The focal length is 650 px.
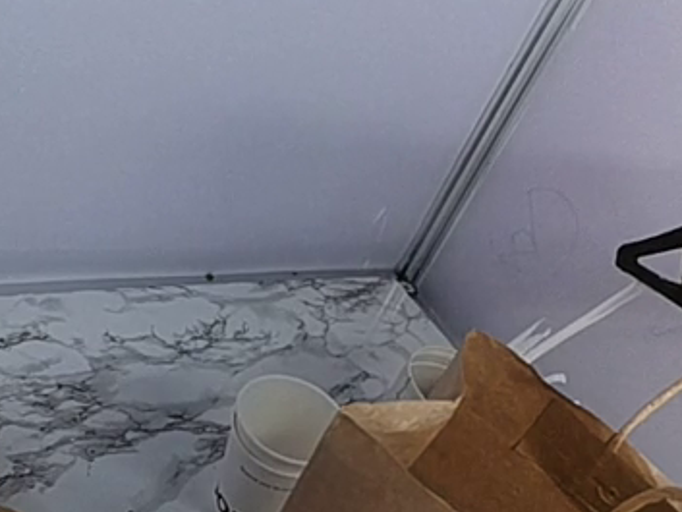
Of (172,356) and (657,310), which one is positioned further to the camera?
(657,310)

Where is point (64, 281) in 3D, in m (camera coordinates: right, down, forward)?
(-0.310, 0.022, 0.689)

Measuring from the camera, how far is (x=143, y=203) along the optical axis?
27.90 inches

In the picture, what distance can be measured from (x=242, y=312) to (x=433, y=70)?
15.14 inches

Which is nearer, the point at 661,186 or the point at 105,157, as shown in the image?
the point at 105,157

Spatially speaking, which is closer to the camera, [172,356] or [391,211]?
[172,356]

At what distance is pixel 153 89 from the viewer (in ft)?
2.070

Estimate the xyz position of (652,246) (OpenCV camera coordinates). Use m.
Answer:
(0.226, -0.011, 0.439)

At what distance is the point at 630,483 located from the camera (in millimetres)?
283

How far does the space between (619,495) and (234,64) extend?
0.551 meters

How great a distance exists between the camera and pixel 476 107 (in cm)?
89.3

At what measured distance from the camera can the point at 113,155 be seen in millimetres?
651

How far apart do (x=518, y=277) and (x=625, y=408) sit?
23.9 cm

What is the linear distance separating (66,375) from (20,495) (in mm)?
145

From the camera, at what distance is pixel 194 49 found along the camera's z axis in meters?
0.626

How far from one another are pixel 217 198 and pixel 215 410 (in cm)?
26.1

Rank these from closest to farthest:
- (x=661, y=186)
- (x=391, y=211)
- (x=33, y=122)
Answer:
(x=33, y=122) < (x=661, y=186) < (x=391, y=211)

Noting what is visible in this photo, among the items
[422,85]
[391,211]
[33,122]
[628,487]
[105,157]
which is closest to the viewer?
[628,487]

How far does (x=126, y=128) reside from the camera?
641 mm

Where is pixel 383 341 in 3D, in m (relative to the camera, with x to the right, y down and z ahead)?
(0.054, 0.109, 0.830)

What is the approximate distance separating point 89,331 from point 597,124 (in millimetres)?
661

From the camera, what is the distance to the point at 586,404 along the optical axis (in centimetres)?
80.0

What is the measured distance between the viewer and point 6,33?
1.680ft
